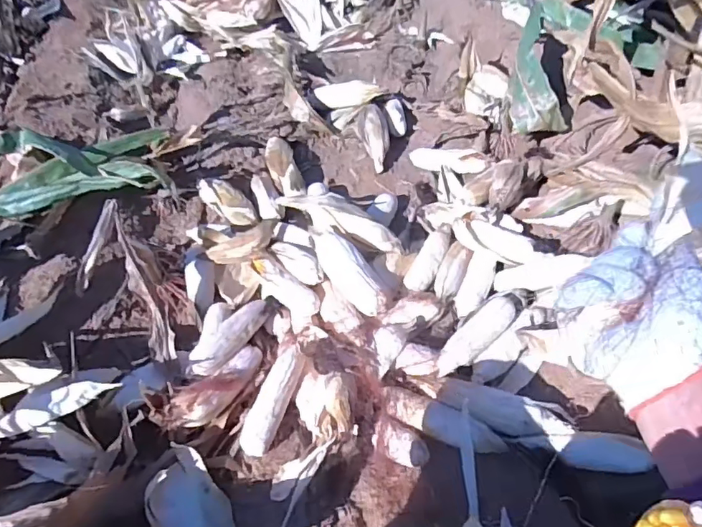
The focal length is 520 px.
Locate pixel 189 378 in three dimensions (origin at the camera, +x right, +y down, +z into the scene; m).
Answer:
(-0.277, 0.196, 0.890)

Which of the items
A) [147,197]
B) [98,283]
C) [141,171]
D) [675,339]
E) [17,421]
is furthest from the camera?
[147,197]

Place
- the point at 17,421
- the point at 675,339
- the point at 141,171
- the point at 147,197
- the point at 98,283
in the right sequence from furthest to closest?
the point at 147,197 → the point at 141,171 → the point at 98,283 → the point at 17,421 → the point at 675,339

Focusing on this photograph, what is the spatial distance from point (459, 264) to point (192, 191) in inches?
27.04

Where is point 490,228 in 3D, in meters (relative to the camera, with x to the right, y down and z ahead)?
(0.282, -0.070, 1.055)

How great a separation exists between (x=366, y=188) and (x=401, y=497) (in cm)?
73.0

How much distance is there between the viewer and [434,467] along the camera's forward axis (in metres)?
0.81

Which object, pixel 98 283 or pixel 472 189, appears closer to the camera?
pixel 98 283

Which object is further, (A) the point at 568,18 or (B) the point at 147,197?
(A) the point at 568,18

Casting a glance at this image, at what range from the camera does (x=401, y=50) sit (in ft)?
5.52

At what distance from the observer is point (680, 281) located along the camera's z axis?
325 millimetres

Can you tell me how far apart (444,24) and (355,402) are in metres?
1.33

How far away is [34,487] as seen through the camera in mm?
749

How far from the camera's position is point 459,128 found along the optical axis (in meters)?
1.33

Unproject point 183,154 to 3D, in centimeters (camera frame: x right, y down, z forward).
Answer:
(-44.4, -29.0, 138.8)

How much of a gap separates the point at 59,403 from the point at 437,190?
882 millimetres

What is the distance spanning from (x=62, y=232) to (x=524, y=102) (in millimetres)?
1015

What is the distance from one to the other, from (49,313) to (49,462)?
0.30 m

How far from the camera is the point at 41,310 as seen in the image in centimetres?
95.5

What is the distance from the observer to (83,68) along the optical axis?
5.185ft

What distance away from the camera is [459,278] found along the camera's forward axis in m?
1.03

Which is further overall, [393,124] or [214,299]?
[393,124]

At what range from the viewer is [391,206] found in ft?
3.85
